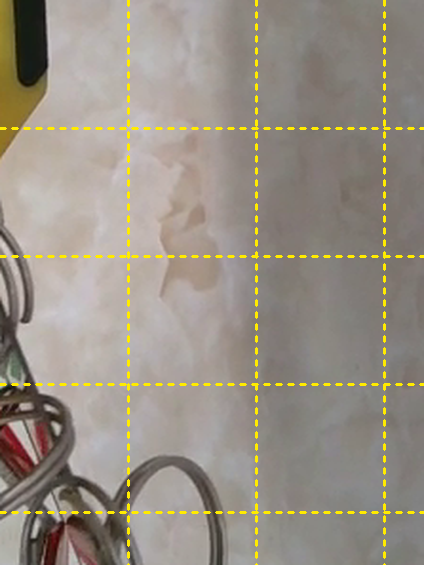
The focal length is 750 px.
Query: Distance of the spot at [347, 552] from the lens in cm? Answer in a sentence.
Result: The picture puts the spot at [347, 552] at a depth of 30.7 cm.
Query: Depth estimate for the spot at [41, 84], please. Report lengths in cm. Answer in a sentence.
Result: The camera sees the spot at [41, 84] at a depth of 14.6 cm.
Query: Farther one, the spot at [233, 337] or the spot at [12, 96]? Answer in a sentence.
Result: Of the spot at [233, 337] and the spot at [12, 96], the camera is farther from the spot at [233, 337].
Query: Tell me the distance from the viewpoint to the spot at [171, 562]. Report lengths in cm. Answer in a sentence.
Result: In this image, the depth of the spot at [171, 562] is roughly 30.2 cm.
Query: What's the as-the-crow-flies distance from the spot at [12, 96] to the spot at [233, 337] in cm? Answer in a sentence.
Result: distance from the spot at [12, 96] to the spot at [233, 337] is roughly 19.7 cm
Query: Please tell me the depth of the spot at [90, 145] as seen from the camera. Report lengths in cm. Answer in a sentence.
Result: The camera is separated from the spot at [90, 145] by 34.5 cm.
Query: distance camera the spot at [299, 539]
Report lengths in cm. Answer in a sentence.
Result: The scene depth at the spot at [299, 539] is 30.7 cm.
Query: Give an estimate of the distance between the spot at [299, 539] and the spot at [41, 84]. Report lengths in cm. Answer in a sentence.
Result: The distance separating the spot at [299, 539] and the spot at [41, 84] is roughly 22.5 cm.
